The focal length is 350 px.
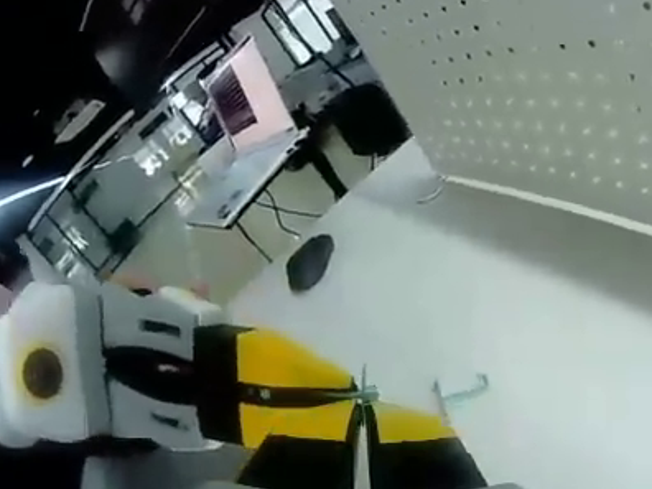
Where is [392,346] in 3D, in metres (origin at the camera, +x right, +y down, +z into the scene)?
(0.064, 0.101, 0.328)

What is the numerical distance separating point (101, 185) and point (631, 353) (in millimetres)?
6490

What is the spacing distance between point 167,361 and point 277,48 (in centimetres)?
603.0

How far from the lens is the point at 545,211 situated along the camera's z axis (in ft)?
1.048

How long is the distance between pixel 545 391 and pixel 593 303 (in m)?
0.085

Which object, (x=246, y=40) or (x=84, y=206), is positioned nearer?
(x=246, y=40)

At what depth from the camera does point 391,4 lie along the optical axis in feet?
0.945

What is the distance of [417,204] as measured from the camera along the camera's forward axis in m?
0.477

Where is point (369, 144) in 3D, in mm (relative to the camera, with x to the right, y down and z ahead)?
(335, -787, 2633)

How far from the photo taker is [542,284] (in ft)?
0.878

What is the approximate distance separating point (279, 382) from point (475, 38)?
30.1 cm

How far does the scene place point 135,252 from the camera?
5.554 m

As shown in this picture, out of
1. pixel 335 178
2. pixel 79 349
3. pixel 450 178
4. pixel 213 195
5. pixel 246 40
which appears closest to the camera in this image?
pixel 79 349

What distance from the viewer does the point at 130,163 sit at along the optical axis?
203.49 inches

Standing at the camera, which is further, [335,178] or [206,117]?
[206,117]

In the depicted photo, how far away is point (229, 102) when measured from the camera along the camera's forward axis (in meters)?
0.807

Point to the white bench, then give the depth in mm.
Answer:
[600,392], 171 mm

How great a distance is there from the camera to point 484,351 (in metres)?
0.261
